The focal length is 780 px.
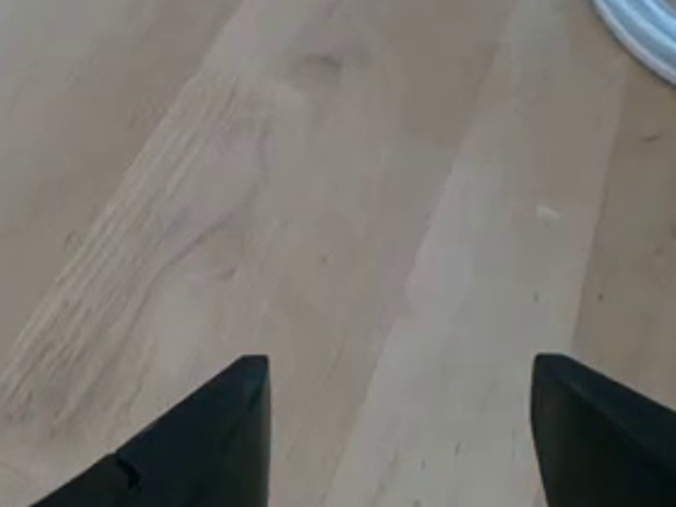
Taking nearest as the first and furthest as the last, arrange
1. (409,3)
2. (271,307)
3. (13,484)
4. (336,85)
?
(13,484) → (271,307) → (336,85) → (409,3)

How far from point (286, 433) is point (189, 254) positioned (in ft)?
0.20

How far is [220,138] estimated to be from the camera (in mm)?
252

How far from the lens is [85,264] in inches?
8.86

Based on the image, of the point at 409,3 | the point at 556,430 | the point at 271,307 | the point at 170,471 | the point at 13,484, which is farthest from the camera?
the point at 409,3

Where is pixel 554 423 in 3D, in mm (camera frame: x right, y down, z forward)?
(27, 21, 98)

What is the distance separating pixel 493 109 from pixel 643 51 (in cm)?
5.8

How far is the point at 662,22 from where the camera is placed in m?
0.26

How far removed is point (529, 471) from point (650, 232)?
0.280 feet

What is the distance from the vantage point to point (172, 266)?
22.5 cm

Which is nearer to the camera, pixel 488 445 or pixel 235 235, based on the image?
pixel 488 445

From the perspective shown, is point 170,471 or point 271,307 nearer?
point 170,471

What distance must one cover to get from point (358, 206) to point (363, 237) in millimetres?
12

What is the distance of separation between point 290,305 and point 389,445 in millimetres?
48

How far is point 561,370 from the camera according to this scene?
100mm

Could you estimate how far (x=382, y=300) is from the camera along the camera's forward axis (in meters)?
0.22

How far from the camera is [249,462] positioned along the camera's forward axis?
0.09 meters

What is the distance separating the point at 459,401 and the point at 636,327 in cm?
5.5

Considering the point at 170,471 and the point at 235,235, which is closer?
the point at 170,471

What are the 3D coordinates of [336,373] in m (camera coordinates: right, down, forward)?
(0.000, 0.031, 0.207)

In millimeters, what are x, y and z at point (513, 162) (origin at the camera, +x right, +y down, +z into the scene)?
(55, -29, 248)

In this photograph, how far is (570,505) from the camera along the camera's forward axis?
3.68 inches

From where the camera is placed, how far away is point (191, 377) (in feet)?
0.68
